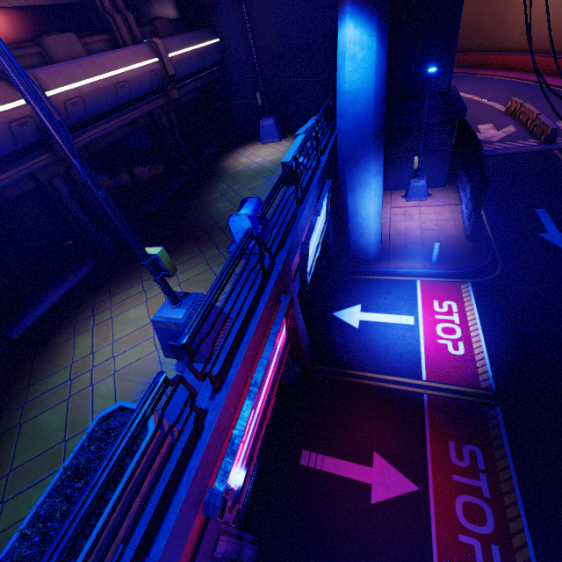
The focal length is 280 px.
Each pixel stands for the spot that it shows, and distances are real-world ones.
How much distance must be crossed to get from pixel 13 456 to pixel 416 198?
1731cm

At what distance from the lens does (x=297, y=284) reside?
8.20 meters

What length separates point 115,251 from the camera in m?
8.92

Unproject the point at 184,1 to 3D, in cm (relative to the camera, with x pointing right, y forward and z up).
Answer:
(-402, 1174, 1169)

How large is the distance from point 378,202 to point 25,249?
10993 mm

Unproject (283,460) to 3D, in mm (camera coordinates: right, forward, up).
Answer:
(61, 7828, -5003)

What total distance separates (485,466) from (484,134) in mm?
21366

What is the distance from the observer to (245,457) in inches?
184

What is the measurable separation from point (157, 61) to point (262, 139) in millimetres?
5568

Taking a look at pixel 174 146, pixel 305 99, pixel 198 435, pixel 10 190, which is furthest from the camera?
pixel 305 99

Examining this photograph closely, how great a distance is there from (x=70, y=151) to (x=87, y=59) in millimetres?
6578

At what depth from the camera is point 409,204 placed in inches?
593

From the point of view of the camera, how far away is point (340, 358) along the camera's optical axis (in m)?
9.67

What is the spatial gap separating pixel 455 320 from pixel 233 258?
28.5 ft

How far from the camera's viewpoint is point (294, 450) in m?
7.94

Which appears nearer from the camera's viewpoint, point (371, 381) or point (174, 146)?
point (371, 381)

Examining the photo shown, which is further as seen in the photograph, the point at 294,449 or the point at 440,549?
the point at 294,449

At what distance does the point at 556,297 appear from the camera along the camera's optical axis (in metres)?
9.55

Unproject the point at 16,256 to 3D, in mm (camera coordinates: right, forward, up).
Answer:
(-6636, 7043, 605)

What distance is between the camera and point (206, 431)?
13.1ft

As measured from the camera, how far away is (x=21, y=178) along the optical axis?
6797 millimetres

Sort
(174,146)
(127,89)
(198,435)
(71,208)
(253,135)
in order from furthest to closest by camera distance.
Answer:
(253,135) → (174,146) → (127,89) → (71,208) → (198,435)
